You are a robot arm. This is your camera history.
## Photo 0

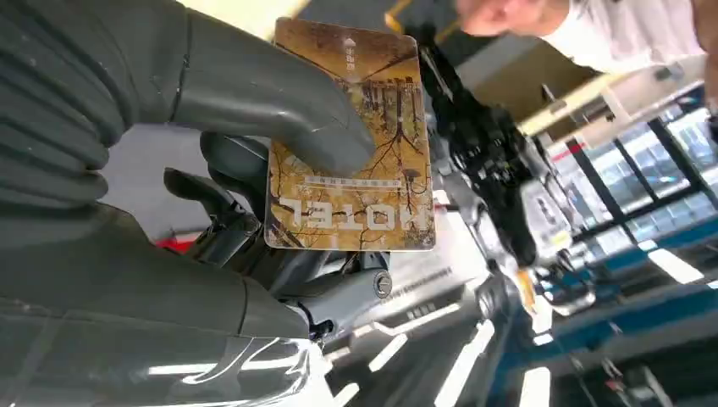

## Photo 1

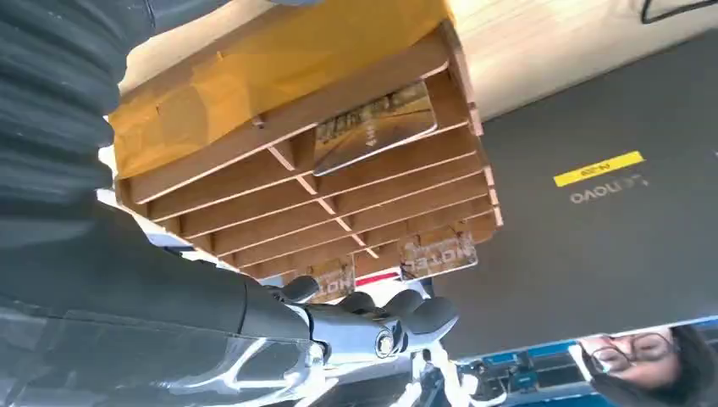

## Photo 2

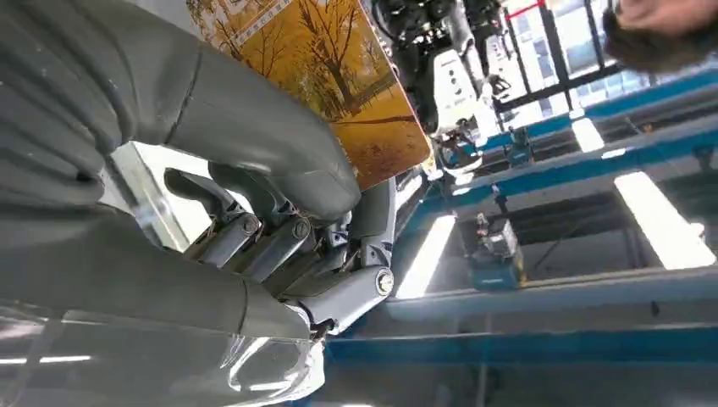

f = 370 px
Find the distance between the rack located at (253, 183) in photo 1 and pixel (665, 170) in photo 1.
0.3 m

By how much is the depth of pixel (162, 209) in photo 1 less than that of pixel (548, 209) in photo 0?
1.5 m

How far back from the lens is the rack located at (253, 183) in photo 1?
0.2 m

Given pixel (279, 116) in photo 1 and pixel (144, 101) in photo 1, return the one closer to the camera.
Pixel (279, 116) in photo 1

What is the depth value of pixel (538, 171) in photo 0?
1.9 m

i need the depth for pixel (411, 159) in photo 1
0.2 m

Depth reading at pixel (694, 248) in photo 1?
0.3 m

